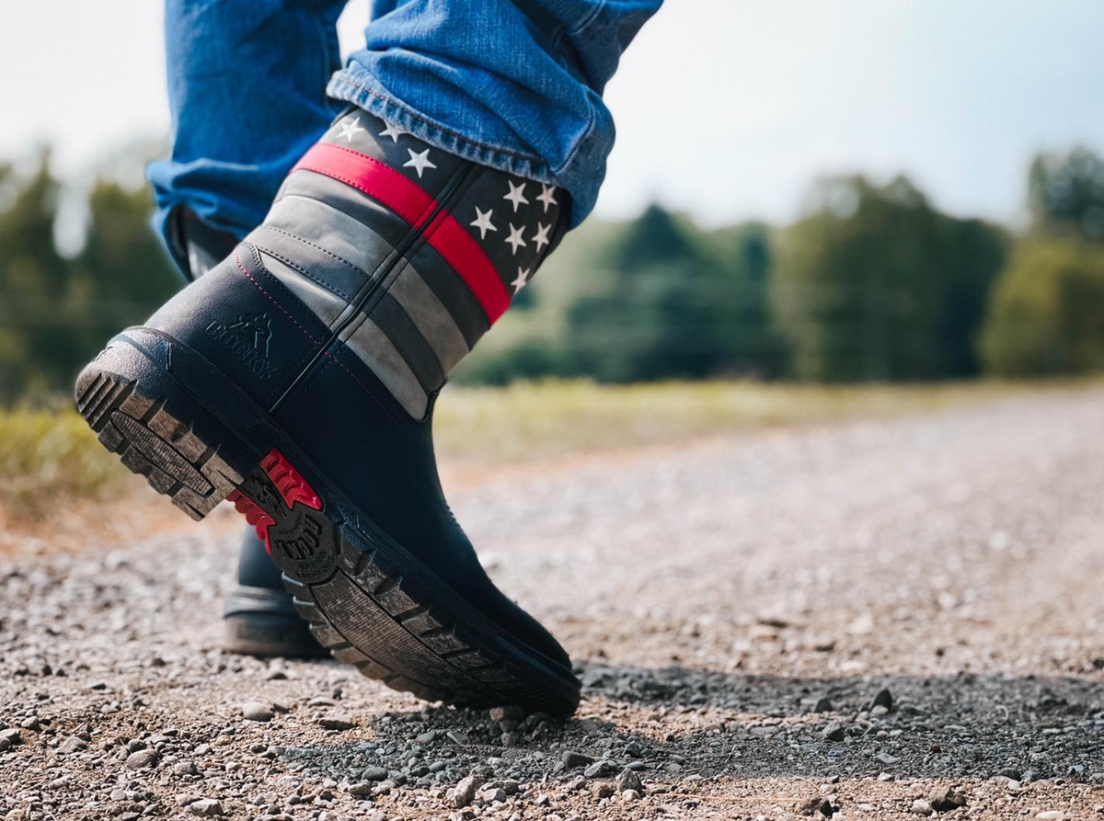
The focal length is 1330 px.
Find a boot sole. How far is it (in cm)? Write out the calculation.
Position in the image: (305, 532)
Edge pixels: (98, 356), (567, 712)
Apparent span = √((567 - 98)² + (712 - 356)²) = 589 px
True span ≈ 29.5 cm
Depth = focal length × true span / apparent span = 1330 × 29.5 / 589 = 66.6 cm
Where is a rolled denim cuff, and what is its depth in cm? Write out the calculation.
Position in the image: (485, 153)
Edge pixels: (327, 86), (600, 181)
Apparent span = √((600 - 327)² + (181 - 86)²) = 289 px
True span ≈ 15.1 cm
Depth = focal length × true span / apparent span = 1330 × 15.1 / 289 = 69.5 cm
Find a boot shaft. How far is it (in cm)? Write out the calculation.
Position in the image: (402, 249)
Edge pixels: (247, 240), (541, 259)
Apparent span = √((541 - 247)² + (259 - 240)²) = 295 px
True span ≈ 15.5 cm
Depth = focal length × true span / apparent span = 1330 × 15.5 / 295 = 69.9 cm
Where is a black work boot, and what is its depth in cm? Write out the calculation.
Position in the image: (350, 402)
Edge pixels: (310, 150), (398, 689)
Apparent span = √((398 - 310)² + (689 - 150)²) = 546 px
True span ≈ 28.2 cm
Depth = focal length × true span / apparent span = 1330 × 28.2 / 546 = 68.7 cm
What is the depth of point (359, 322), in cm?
69.1
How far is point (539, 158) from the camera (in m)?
0.699
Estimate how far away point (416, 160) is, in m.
0.698
